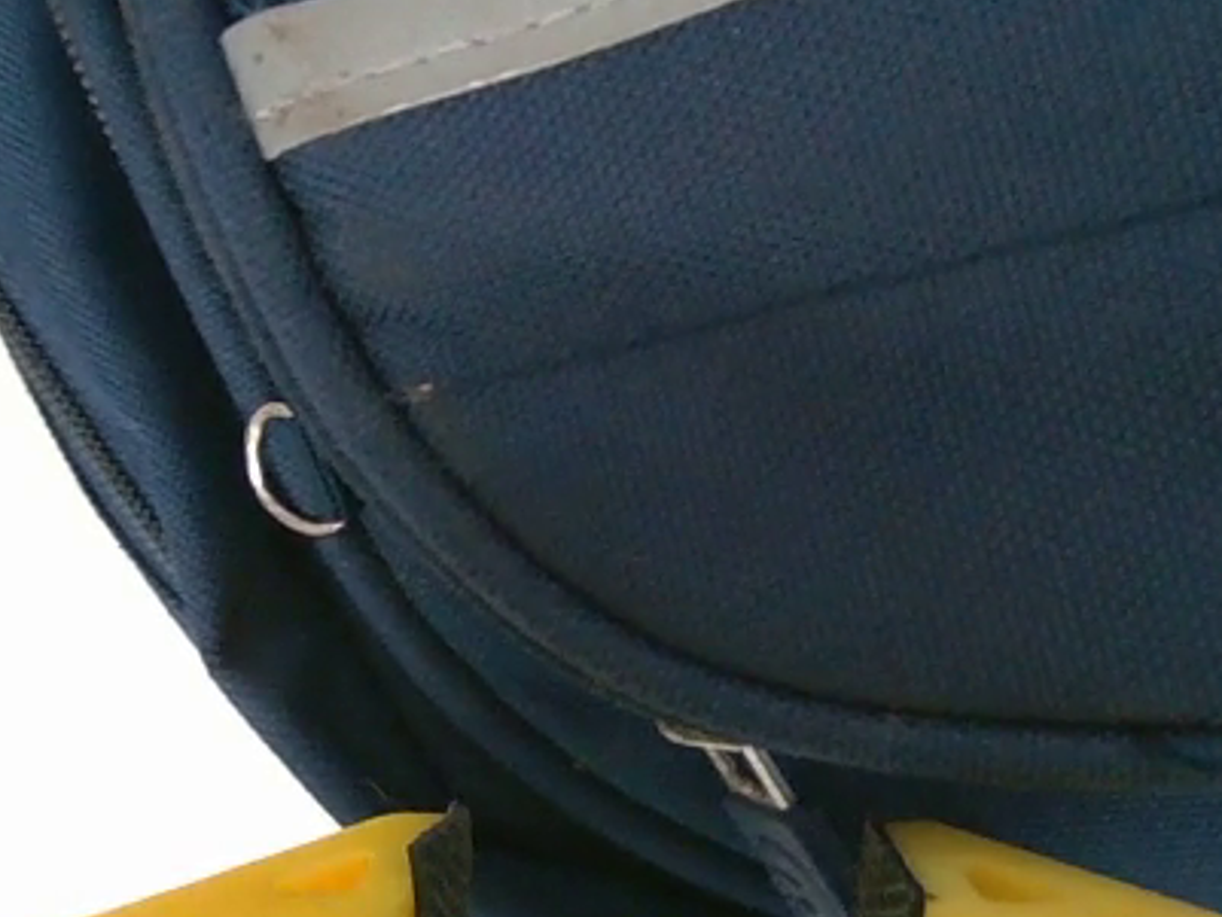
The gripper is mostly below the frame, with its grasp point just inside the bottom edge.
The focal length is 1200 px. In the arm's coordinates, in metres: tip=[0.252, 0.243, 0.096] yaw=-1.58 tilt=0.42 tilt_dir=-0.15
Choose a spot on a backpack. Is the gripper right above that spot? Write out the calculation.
Backpack: pixel (757, 290)
Spot straight below the gripper: (663, 848)
Offset right in the image ≈ 0.005 m
Offset up in the image ≈ 0.045 m
Image right, in the arm's axes = (cos(yaw), sin(yaw)) = (cos(-1.58), sin(-1.58)) = (-0.009, -1.000)
Image up, in the arm's axes = (-sin(yaw), cos(yaw)) = (1.000, -0.009)
Move = offset right * image right + offset up * image up = 0.005 * (-0.009, -1.000) + 0.045 * (1.000, -0.009) = (0.045, -0.005) m
New position = tip + move = (0.252, 0.243) + (0.045, -0.005) = (0.297, 0.238) m
Distance to move = sqrt(0.045^2 + (-0.005)^2) = 0.045 m
Lined up (within 0.02 m)? 0.045 >= 0.02, so no
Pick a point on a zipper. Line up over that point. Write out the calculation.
Zipper: pixel (71, 428)
Spot straight below the gripper: (663, 848)
Offset right in the image ≈ -0.050 m
Offset up in the image ≈ 0.035 m
Image right, in the arm's axes = (cos(yaw), sin(yaw)) = (cos(-1.58), sin(-1.58)) = (-0.009, -1.000)
Image up, in the arm's axes = (-sin(yaw), cos(yaw)) = (1.000, -0.009)
Move = offset right * image right + offset up * image up = -0.050 * (-0.009, -1.000) + 0.035 * (1.000, -0.009) = (0.035, 0.050) m
New position = tip + move = (0.252, 0.243) + (0.035, 0.050) = (0.287, 0.293) m
Distance to move = sqrt(0.035^2 + 0.050^2) = 0.061 m
Lined up already (within 0.02 m)? 0.061 >= 0.02, so no
